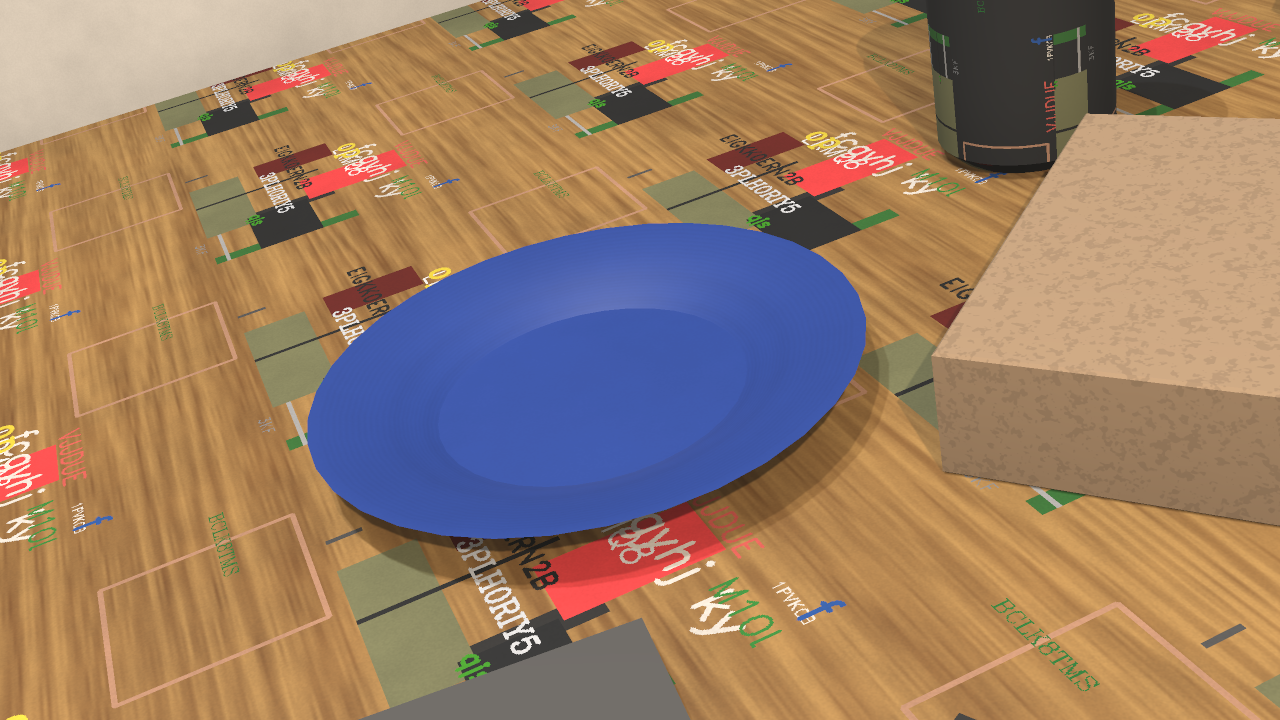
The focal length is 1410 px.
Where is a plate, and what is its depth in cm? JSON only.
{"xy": [586, 380], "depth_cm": 44.4}
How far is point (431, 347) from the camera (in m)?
0.47
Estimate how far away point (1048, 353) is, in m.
0.35
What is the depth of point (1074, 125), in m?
0.50
